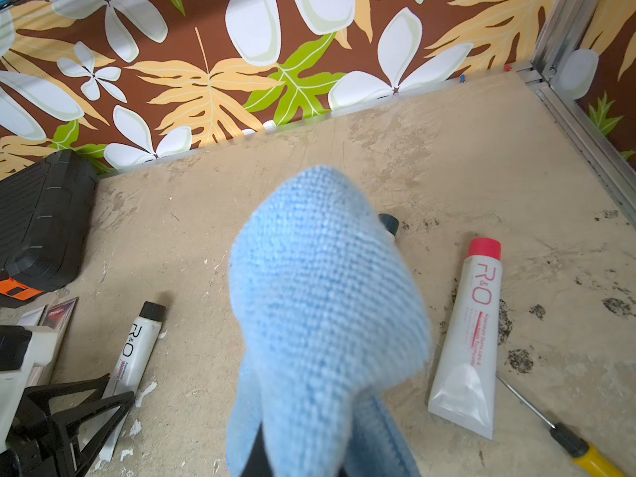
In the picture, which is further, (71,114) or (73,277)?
(71,114)

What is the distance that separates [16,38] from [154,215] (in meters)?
0.310

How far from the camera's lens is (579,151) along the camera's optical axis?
35.3cm

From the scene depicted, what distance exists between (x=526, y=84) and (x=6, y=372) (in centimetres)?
69.4

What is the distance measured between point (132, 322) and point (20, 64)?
443 mm

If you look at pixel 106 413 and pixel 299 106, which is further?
pixel 299 106

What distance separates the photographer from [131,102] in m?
0.459

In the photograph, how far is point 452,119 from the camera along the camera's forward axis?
1.365 feet

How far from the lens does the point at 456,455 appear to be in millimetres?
236

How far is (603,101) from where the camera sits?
40.5 cm

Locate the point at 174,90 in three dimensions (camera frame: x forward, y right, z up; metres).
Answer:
(0.448, -0.256, 0.245)

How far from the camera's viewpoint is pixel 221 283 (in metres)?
0.356

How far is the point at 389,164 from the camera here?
39.7 centimetres

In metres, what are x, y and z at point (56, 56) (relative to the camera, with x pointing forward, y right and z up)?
(0.384, -0.420, 0.272)

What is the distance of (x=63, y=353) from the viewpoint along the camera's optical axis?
0.350 metres

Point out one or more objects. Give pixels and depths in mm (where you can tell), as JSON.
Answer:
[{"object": "yellow-handled screwdriver", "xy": [580, 447], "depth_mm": 216}, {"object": "red-capped tube", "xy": [468, 338], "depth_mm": 258}, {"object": "blue cloth", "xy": [323, 310]}]

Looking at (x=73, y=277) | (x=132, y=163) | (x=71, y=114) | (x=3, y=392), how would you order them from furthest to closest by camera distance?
(x=132, y=163) → (x=71, y=114) → (x=73, y=277) → (x=3, y=392)

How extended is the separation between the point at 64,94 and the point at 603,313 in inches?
31.14
